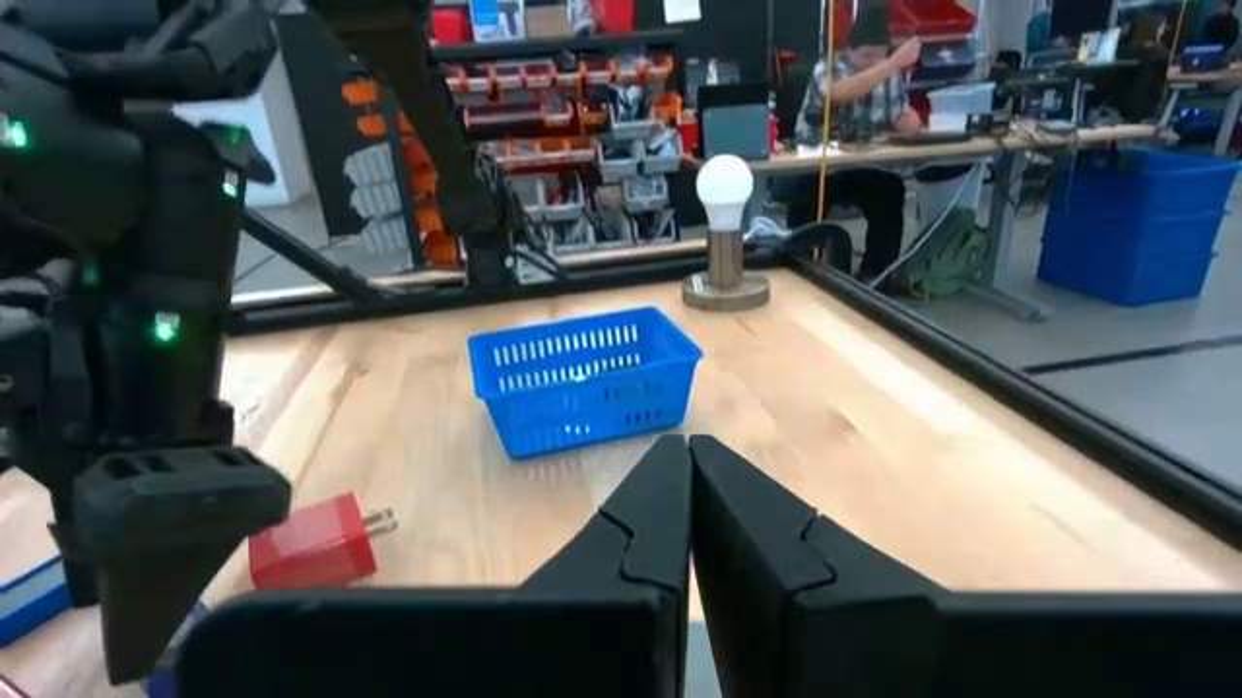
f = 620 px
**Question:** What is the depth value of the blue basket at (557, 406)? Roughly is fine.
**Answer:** 42 cm.

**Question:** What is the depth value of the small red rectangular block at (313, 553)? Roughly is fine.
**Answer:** 32 cm.

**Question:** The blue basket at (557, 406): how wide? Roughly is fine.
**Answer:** 15 cm.

